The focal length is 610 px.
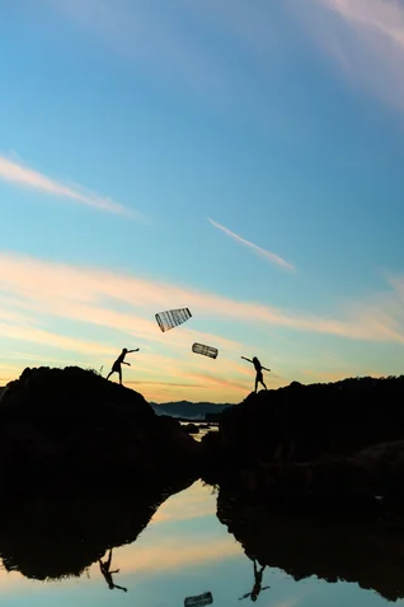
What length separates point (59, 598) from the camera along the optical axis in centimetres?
879

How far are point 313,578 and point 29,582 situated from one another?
4.57 m

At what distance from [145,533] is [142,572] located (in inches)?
134

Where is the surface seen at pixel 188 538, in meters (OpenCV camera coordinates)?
(-0.30, 5.24, 13.49)

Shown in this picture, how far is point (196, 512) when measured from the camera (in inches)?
683

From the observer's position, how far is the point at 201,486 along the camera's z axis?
24443 millimetres

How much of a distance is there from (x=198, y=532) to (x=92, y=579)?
484 cm

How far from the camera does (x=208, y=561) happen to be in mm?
11345

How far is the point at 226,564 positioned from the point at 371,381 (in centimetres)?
1490

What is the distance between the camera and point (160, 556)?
1174cm

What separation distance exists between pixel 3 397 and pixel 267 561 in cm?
1651

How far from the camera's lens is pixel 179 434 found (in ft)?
90.6

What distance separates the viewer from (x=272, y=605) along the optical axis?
28.3 ft

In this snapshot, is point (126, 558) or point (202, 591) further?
point (126, 558)

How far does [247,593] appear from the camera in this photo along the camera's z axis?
921 centimetres

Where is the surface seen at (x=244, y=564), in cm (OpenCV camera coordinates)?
(77, 474, 1099)

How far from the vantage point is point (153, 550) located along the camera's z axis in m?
12.2

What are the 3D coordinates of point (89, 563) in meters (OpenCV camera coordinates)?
(-2.00, 4.62, 10.76)

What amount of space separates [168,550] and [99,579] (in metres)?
2.74
